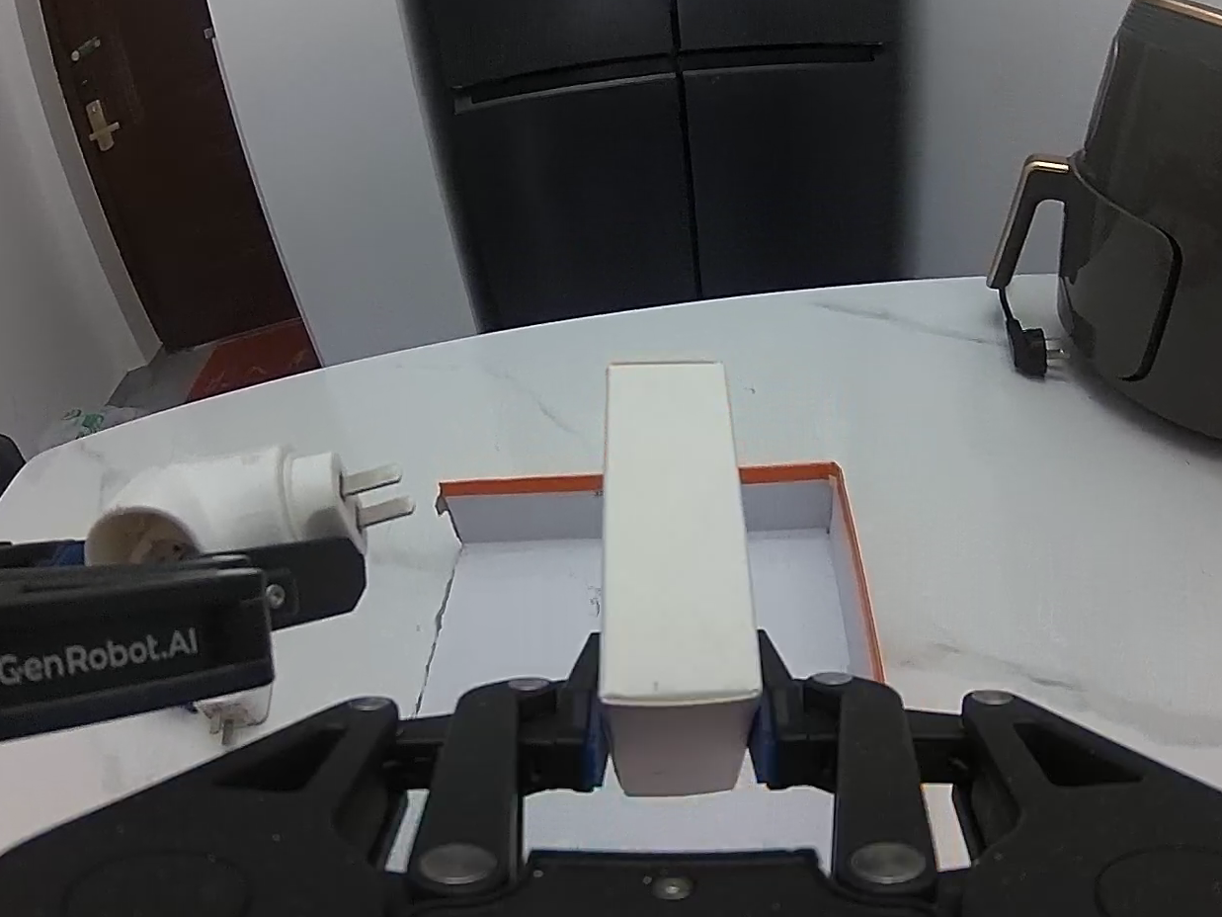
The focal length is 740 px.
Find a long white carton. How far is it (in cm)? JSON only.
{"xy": [676, 541], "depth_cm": 11.3}
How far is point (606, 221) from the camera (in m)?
1.33
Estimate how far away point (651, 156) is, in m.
1.26
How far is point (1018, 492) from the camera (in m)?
0.43
